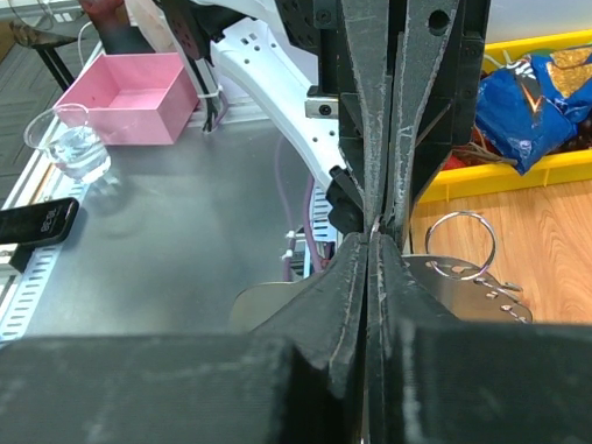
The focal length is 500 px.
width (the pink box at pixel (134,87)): 20.0 cm.
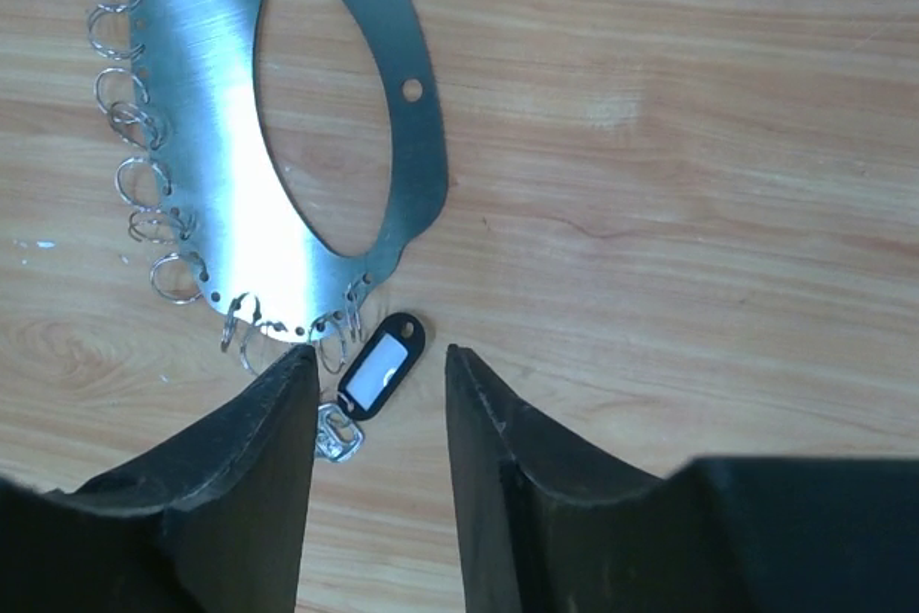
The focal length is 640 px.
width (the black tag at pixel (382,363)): 2.0 cm.
